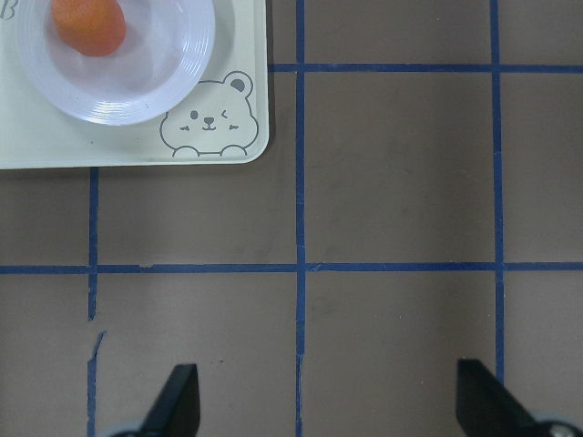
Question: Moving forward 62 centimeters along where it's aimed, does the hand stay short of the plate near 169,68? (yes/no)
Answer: No

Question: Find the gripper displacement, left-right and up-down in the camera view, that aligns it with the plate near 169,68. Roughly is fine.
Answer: 16 centimeters to the left; 20 centimeters up

